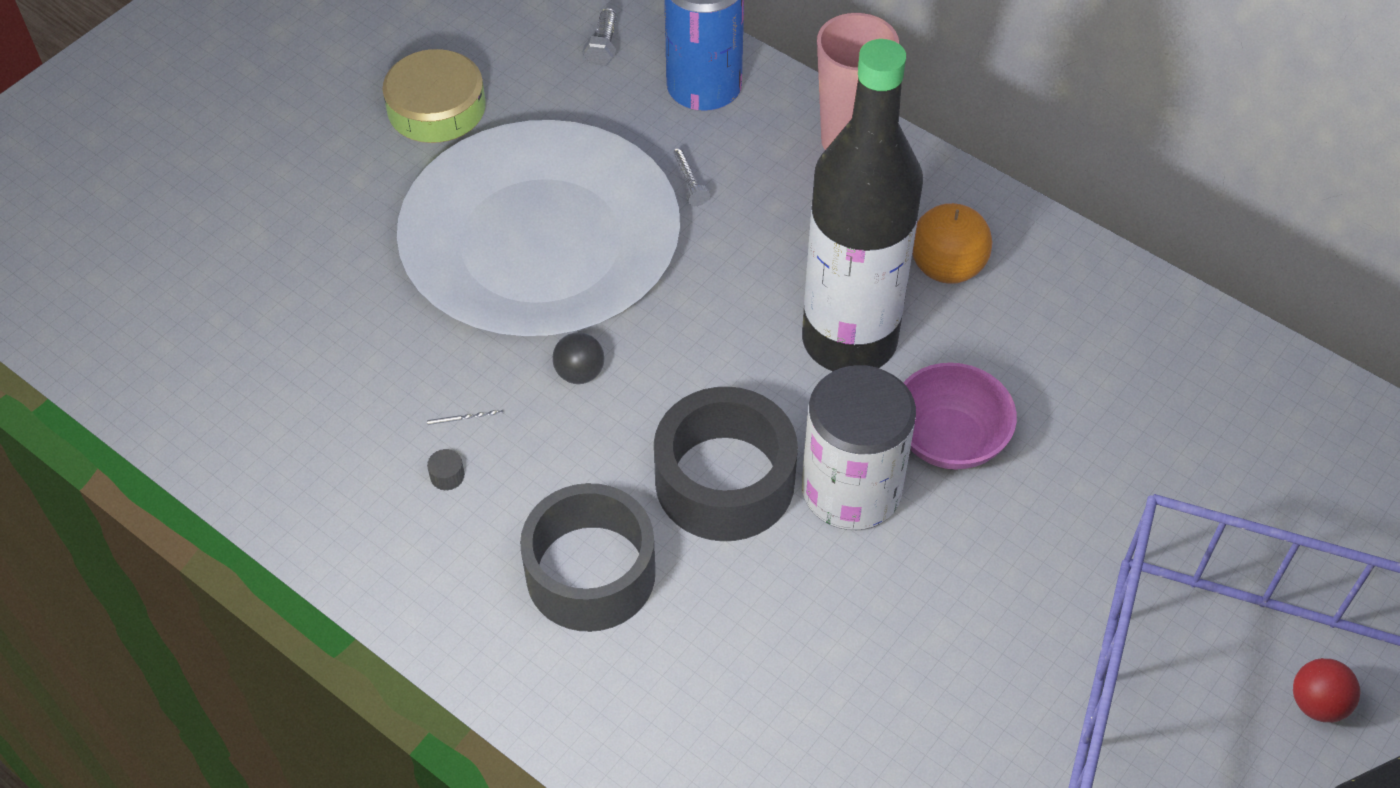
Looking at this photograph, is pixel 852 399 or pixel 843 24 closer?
pixel 852 399

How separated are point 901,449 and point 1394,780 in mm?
389

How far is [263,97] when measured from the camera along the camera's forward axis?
1.502m

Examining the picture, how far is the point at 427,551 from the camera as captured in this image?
1241mm

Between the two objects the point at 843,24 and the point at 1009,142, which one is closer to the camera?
the point at 843,24

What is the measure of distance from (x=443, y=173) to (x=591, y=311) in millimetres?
191

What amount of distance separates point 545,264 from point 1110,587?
1.673ft

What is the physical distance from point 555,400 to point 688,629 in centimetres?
22.1

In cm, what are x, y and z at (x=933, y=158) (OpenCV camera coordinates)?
(19.8, -20.0, 145.9)

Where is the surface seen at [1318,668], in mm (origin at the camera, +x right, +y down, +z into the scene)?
(412, 183, 1144)

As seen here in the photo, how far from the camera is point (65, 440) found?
0.654m

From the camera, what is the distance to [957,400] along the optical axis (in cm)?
130.6

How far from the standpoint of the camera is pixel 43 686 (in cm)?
118.3

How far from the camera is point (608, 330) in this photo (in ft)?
4.446

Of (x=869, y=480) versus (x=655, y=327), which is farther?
(x=655, y=327)

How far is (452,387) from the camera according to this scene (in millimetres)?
1324

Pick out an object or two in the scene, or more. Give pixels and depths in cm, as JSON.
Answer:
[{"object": "can", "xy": [434, 96], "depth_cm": 145.3}]

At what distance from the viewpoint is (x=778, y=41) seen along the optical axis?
1.906m
